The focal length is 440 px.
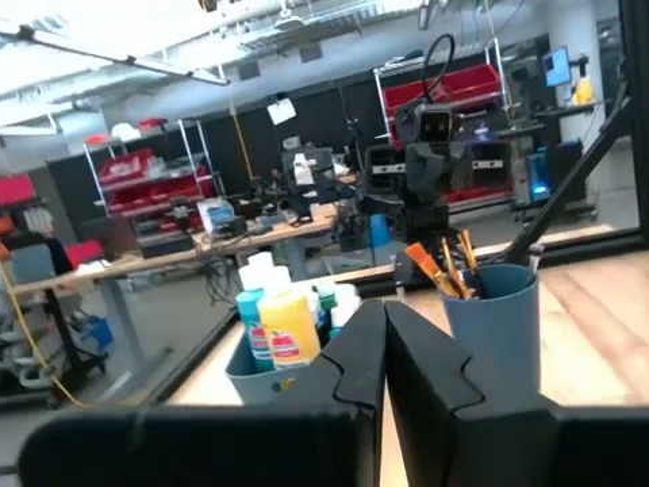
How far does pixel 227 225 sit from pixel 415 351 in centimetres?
233.0

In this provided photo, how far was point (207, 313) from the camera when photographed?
145.51 inches

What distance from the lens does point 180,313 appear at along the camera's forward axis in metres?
3.876

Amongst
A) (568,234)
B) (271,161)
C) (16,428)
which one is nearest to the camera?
(568,234)

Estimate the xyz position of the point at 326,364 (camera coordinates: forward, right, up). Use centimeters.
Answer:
(7.2, 0.0, -2.0)

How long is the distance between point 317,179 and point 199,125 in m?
3.016

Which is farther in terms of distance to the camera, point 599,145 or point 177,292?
point 177,292

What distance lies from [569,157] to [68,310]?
13.267 ft

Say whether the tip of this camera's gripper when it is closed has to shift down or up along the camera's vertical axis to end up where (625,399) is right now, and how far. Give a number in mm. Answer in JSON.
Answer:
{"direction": "down", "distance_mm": 117}

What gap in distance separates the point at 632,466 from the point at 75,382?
3.348 meters

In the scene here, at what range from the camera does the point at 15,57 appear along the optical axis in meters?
4.357

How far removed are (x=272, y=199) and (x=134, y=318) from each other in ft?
8.022

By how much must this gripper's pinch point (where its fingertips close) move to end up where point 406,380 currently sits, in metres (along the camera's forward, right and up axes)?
(-0.027, 0.000, -0.006)

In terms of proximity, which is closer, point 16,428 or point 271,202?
point 271,202

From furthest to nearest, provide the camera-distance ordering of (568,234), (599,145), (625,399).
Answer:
(568,234), (599,145), (625,399)

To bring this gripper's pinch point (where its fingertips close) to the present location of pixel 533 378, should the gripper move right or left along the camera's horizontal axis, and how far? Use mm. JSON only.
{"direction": "right", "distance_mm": 171}

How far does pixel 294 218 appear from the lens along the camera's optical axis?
233.5 cm

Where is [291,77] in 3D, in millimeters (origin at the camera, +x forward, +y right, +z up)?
(4709, -350, 1769)

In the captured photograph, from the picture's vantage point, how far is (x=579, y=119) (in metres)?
3.598

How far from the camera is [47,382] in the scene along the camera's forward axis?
2.637 meters

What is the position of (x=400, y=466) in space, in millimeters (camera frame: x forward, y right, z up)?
(361, 64, -187)

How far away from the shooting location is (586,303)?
1.801ft

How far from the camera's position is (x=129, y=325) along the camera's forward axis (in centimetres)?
291.9

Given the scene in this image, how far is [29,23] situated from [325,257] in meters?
2.836

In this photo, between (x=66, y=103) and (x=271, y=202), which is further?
(x=66, y=103)

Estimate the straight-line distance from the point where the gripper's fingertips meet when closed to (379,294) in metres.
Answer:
0.669

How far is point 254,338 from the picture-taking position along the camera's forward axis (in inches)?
16.70
